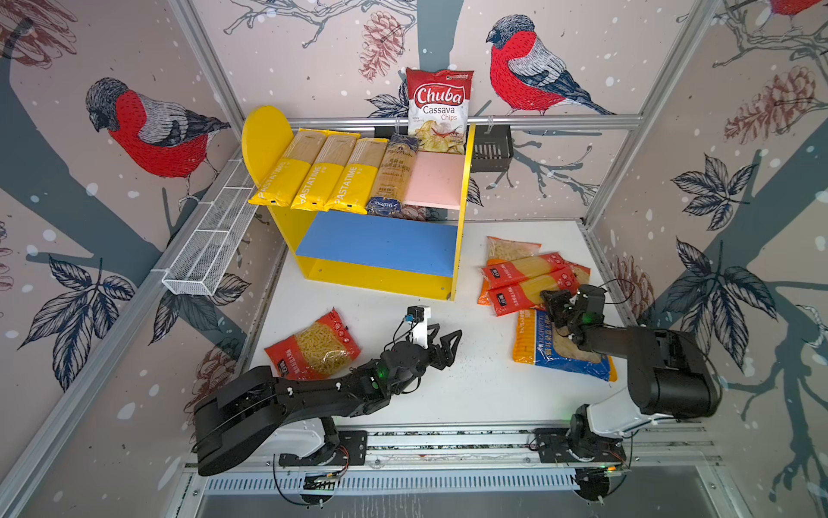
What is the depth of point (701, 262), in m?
0.76
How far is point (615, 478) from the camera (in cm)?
70.6
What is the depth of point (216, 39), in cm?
78.5
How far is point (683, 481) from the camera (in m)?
0.71
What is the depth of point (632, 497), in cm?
69.1
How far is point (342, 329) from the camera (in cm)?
91.4
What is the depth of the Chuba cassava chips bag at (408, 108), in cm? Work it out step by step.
Actual size: about 22.9 cm
Endpoints: (406, 67), (409, 148)
Apparent size = sqrt((409 - 406)^2 + (148 - 67)^2) = 81 px
Focal length: about 310 px
Depth = focal length * actual size / apparent size = 310 * 22.9 / 81 = 87.6 cm
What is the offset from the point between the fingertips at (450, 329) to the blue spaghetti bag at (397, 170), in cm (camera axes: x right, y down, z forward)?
-12.8, -38.8, -3.2
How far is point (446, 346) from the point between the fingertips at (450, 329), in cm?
9.4
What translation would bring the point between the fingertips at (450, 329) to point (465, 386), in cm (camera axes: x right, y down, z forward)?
4.7, 17.1, 6.4
